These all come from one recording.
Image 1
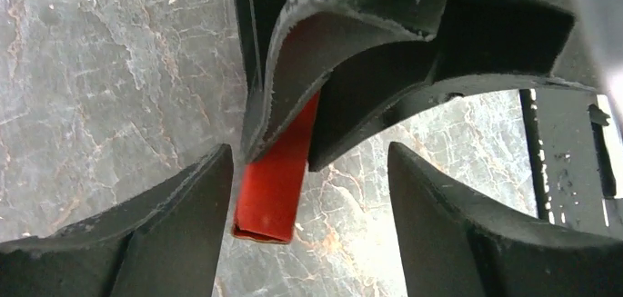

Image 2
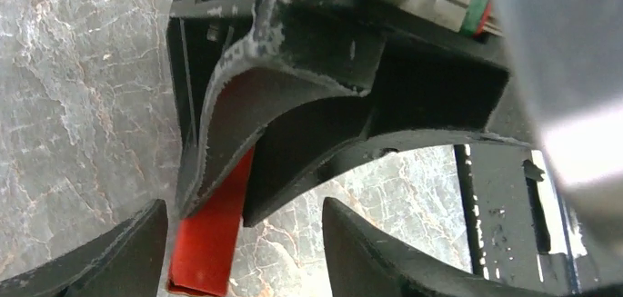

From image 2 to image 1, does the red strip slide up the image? yes
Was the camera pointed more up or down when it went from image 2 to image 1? down
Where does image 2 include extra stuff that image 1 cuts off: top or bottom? top
